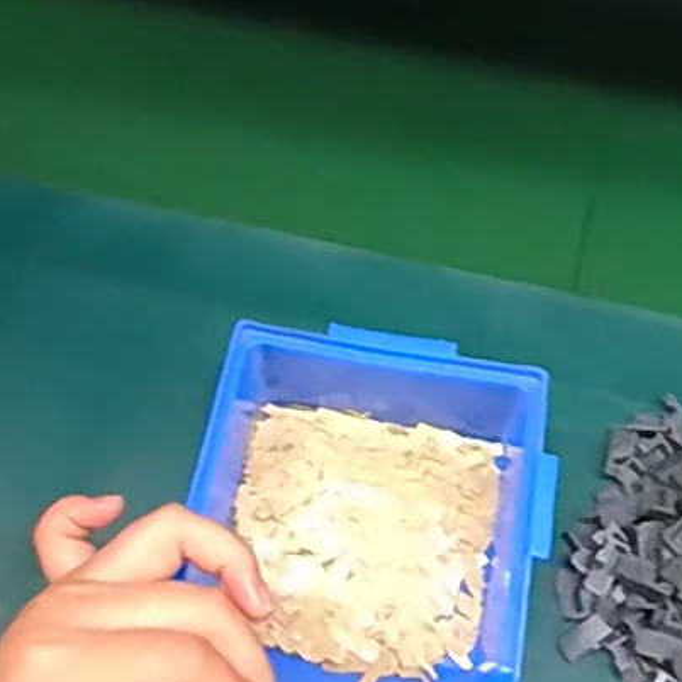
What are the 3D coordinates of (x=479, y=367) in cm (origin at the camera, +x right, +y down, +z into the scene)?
(5.2, 1.0, 36.7)

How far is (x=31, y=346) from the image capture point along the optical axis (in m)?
0.474

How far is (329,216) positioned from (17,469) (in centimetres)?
20.4

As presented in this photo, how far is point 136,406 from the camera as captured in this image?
18.34 inches

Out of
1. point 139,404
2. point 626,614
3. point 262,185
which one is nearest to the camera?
point 626,614

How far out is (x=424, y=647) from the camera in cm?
37.0

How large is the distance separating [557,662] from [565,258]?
198 millimetres

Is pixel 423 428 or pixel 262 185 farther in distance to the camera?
pixel 262 185

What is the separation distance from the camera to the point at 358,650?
0.370 m

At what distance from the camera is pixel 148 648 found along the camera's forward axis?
0.266 m

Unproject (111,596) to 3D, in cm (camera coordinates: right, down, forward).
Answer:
(-6.7, 7.4, 28.2)

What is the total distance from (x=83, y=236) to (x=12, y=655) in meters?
0.263

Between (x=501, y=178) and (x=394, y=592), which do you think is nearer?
(x=394, y=592)

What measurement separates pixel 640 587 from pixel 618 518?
0.030 metres

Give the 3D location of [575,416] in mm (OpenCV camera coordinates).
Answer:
(102, 33, 420)

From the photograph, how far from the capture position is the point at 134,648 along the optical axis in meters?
0.265

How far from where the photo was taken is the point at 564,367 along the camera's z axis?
0.437 metres

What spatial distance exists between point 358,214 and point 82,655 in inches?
12.26

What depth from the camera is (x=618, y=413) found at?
42.2cm

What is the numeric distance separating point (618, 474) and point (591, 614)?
2.41 inches

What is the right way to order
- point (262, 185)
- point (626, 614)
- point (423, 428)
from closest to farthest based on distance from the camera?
point (626, 614), point (423, 428), point (262, 185)

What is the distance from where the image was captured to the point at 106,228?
486 mm

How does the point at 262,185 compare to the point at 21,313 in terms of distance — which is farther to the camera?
the point at 262,185
